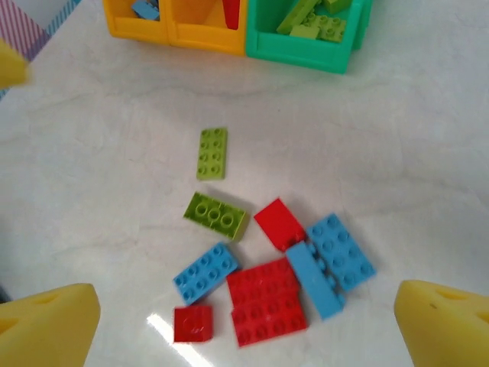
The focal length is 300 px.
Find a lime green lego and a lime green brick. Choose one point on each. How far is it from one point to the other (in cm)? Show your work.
Lime green lego: pixel (215, 214), depth ≈ 31.9 cm
Lime green brick: pixel (299, 30), depth ≈ 34.1 cm
Offset in the image plane ≈ 22.8 cm
Depth offset = 34.1 − 31.9 = 2.2 cm
Distance = √(offset in the image plane² + depth offset²) = √(22.8² + 2.2²) = 22.9 cm
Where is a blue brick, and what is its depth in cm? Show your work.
Pixel: (195, 282)
Edges: (180, 294), (230, 254)
Apparent size = √((230 − 180)² + (294 − 254)²) = 64 px
True size ≈ 6.2 cm
Depth = focal length × true size / apparent size = 300 × 6.2 / 64 = 29.1 cm
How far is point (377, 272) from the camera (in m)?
0.266
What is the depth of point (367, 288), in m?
0.264
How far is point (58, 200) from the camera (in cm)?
41.2
